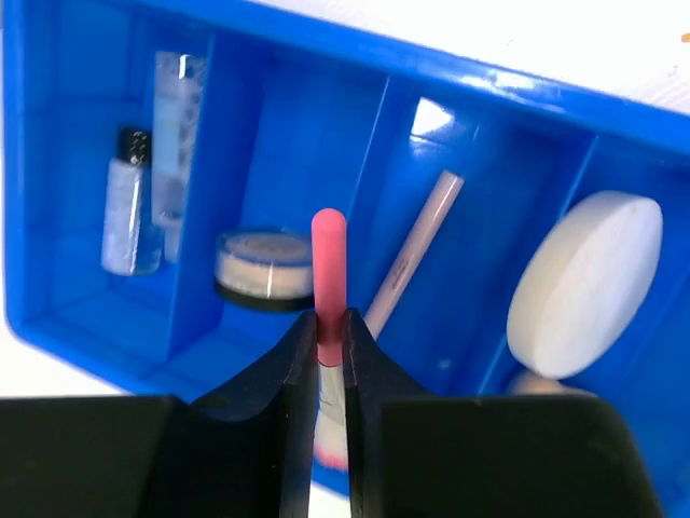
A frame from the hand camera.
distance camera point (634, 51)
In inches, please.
7.6 inches
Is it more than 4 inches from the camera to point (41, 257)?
yes
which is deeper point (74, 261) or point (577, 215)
point (74, 261)
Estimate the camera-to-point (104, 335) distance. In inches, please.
9.7 inches
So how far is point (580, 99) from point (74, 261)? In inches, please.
10.7 inches
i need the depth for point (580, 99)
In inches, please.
5.2 inches
